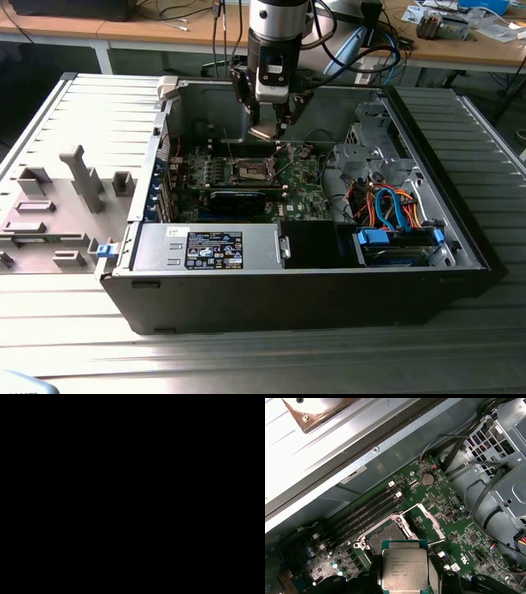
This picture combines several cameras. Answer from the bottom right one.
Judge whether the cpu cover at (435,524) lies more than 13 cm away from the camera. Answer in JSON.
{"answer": true}
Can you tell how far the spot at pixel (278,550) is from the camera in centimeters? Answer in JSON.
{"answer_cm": 23.4}
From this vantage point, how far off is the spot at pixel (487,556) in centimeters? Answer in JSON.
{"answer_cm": 26.4}
